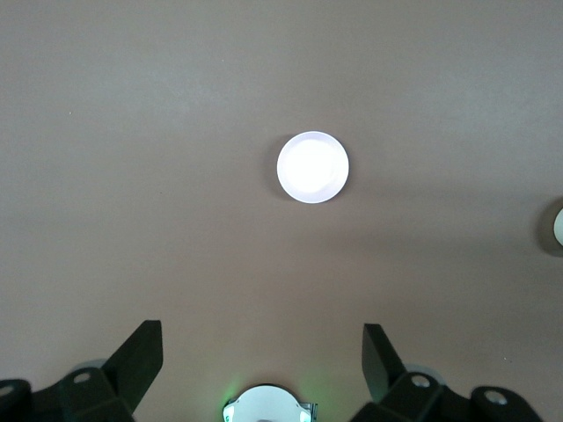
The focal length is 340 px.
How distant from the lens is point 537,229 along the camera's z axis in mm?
629

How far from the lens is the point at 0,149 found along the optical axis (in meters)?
0.614

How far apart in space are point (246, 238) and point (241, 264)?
5.3cm

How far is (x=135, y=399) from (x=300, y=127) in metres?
0.527

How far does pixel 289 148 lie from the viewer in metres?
0.595

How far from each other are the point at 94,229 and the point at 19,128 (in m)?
0.218

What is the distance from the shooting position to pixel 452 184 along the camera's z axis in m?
0.613

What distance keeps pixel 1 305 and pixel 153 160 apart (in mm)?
447

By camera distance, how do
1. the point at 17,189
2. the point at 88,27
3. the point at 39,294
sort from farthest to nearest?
the point at 39,294 > the point at 17,189 > the point at 88,27

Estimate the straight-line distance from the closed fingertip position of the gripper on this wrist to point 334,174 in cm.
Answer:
46.9

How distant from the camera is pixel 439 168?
60.8 cm

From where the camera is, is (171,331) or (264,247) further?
(171,331)

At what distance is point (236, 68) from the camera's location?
1.885 ft

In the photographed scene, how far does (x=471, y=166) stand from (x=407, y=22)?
269 mm

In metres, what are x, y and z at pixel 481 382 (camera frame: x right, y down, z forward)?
(0.412, 0.352, 0.706)

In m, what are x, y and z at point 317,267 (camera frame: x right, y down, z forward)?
(0.063, 0.102, 0.656)

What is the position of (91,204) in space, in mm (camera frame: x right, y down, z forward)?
(-360, -19, 635)

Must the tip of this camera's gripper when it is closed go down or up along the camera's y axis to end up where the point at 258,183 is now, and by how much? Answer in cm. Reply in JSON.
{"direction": "up", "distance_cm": 11.9}

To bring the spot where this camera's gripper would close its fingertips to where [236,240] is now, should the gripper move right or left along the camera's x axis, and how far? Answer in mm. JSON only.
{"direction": "left", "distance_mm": 80}

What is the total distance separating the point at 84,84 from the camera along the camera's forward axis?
1.921ft

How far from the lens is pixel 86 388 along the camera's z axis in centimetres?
10.3

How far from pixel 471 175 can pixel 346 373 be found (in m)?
0.463

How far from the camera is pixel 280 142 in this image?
1.979ft

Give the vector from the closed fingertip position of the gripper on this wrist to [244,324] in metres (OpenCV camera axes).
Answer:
(-0.071, 0.160, 0.523)

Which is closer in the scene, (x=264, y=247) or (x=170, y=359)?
(x=264, y=247)

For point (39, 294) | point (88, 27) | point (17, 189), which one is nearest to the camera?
point (88, 27)

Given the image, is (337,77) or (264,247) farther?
(264,247)
